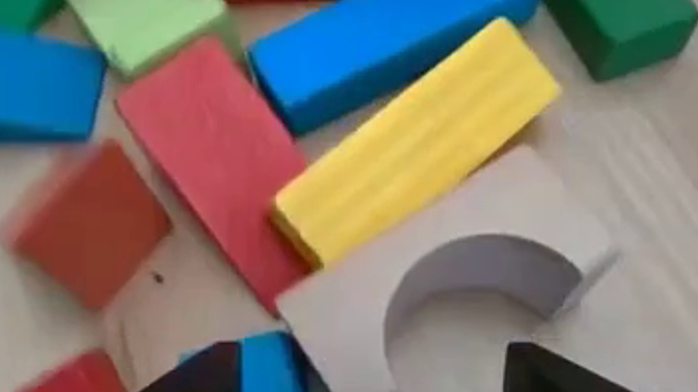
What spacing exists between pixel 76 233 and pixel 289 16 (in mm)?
93

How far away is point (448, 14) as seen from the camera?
0.17m

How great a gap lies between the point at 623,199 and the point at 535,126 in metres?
0.03

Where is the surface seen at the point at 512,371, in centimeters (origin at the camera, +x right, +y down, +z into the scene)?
(2.6, 2.8, 10.1)

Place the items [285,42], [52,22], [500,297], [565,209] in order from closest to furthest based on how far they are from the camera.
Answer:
1. [565,209]
2. [500,297]
3. [285,42]
4. [52,22]

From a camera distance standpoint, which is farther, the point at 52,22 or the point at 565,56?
the point at 52,22

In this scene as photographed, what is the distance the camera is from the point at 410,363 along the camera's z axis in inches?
5.59

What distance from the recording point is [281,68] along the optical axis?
166mm

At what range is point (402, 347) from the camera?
14.4 centimetres

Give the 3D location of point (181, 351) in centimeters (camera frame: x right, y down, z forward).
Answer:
(-3.9, 3.6, 14.7)

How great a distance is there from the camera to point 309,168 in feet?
0.46

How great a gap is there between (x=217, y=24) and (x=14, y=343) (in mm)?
92

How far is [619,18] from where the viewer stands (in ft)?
0.54

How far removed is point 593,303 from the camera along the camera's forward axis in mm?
145

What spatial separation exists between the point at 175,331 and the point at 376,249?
2.22 inches

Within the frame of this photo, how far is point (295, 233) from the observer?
0.14 metres

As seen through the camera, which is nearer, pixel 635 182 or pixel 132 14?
pixel 635 182

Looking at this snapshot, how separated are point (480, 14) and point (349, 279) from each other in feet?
0.28

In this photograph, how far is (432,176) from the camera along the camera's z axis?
0.15 m

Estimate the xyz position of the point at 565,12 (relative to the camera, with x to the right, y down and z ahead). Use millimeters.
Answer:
(56, -47, 177)

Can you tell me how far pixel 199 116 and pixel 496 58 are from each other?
7.1 centimetres

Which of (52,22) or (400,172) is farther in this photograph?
(52,22)

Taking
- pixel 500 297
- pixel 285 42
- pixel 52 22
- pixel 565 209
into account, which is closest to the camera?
pixel 565 209
